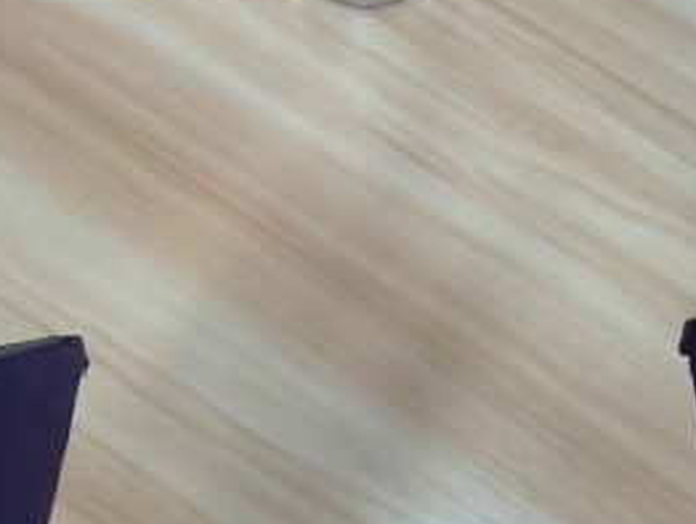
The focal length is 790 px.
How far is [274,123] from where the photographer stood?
359 millimetres

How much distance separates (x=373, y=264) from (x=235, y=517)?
0.119m

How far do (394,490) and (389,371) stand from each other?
0.162 feet

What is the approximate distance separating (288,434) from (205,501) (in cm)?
4.2

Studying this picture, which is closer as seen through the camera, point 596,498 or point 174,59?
point 596,498

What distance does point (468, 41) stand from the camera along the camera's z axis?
0.372m

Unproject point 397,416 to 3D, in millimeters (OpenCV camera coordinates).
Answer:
(20, 63, 318)

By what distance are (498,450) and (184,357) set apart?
134 millimetres

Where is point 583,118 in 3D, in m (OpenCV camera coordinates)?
(0.105, -0.063, 0.361)

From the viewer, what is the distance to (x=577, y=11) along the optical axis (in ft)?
1.237

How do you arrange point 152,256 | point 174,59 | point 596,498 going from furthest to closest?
point 174,59 > point 152,256 > point 596,498

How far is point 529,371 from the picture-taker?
1.064 ft

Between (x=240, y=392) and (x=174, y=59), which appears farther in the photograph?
(x=174, y=59)

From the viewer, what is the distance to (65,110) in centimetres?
36.0

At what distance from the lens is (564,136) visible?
358 mm

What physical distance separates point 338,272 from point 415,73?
0.323 ft

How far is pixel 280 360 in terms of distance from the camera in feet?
1.068

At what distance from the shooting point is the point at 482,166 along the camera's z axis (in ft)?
1.158

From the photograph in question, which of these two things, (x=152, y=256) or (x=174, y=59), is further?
(x=174, y=59)

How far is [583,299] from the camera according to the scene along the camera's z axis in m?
0.334

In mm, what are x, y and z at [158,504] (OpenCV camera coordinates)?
(-76, 96, 307)

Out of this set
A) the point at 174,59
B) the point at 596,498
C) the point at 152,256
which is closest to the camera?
the point at 596,498

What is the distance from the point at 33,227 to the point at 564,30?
24.9 centimetres
